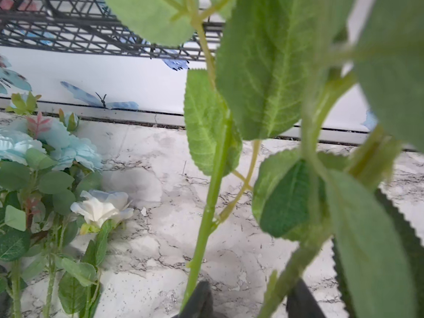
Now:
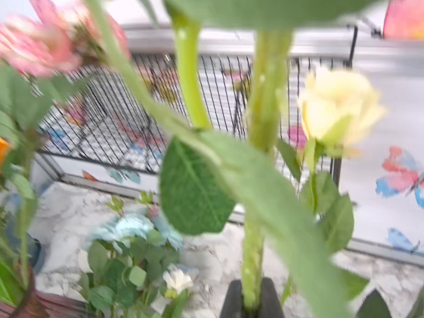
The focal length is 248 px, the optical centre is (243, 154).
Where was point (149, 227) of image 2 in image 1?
[29, 146]
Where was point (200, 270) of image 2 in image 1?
[131, 192]
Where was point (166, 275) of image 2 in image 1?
[75, 207]
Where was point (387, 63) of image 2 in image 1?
out of view
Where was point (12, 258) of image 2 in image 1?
out of view
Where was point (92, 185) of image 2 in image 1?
out of view
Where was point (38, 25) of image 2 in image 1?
out of view
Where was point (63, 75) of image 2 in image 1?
out of view
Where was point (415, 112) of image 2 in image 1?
out of view
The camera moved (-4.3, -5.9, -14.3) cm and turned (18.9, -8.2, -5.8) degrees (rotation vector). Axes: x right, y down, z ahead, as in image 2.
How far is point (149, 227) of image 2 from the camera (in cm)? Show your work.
In image 1: (29, 146)
Lens distortion: small, but non-square pixels can throw off triangulation
Depth by eye ≈ 46.6 cm
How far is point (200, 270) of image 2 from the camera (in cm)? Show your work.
In image 1: (131, 192)
Lens distortion: small, but non-square pixels can throw off triangulation
Depth by eye ≈ 53.2 cm
